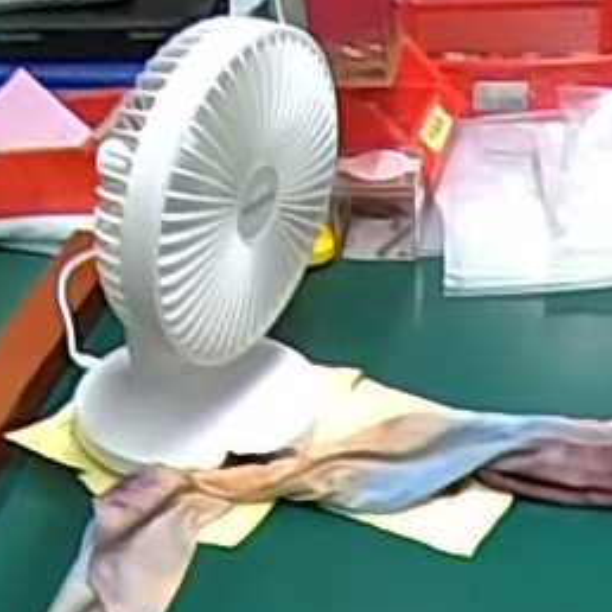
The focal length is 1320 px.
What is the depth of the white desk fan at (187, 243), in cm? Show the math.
Opposite edges: (222, 16), (184, 468)
Actual size ≈ 23.6 cm
Size in pixels = √((222 − 184)² + (468 − 16)²) = 454 px
Distance = focal length × actual size ÷ size in pixels = 1320 × 23.6 ÷ 454 = 68.6 cm
